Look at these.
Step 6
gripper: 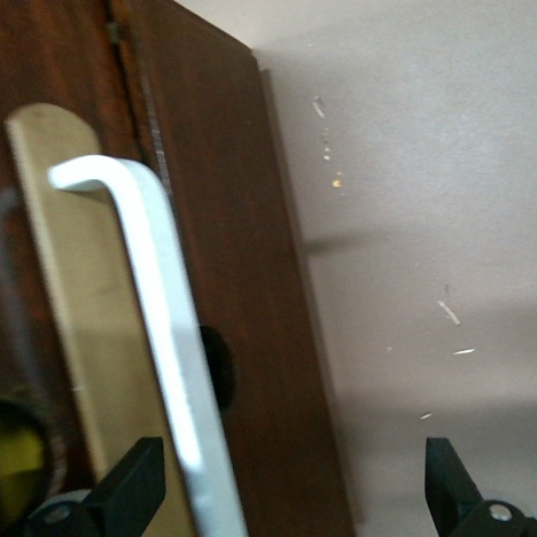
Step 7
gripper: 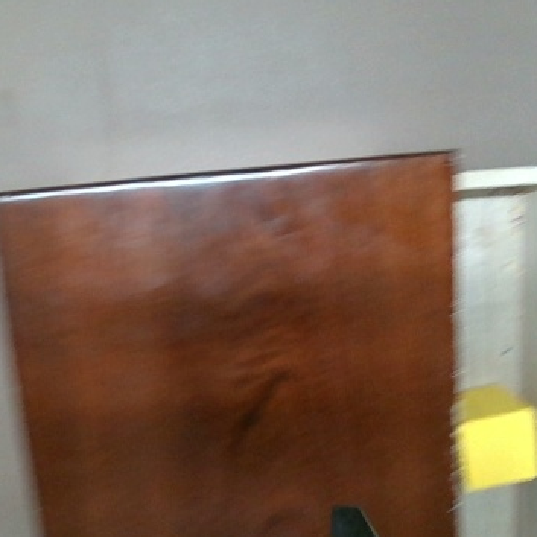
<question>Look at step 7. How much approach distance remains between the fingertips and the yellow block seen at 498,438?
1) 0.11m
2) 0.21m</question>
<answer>2</answer>
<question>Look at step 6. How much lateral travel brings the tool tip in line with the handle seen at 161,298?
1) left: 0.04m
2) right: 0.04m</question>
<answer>1</answer>
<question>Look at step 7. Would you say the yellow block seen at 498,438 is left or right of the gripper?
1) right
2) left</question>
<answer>1</answer>
